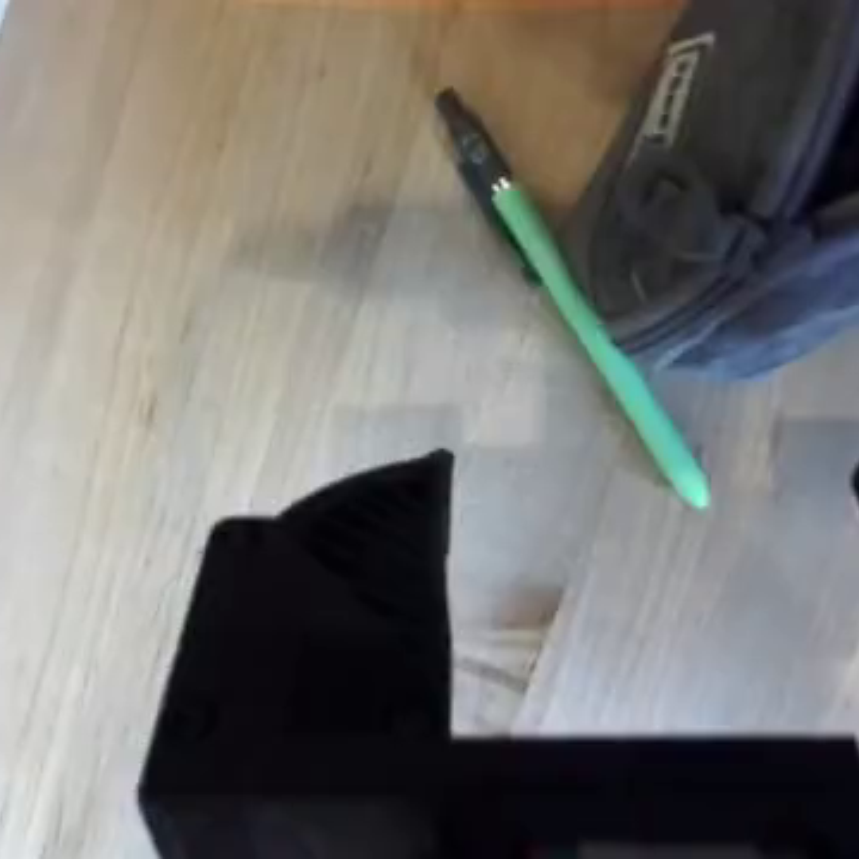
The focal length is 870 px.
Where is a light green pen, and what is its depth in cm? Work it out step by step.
Position in the image: (507, 206)
Opposite edges: (437, 97), (701, 507)
Apparent span = sqrt((701 - 437)**2 + (507 - 97)**2) = 488 px
Actual span ~ 15.0 cm
Distance = focal length * actual span / apparent span = 870 * 15.0 / 488 = 26.7 cm
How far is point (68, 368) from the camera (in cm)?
28.7
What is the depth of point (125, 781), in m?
0.299
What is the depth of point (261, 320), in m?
0.280
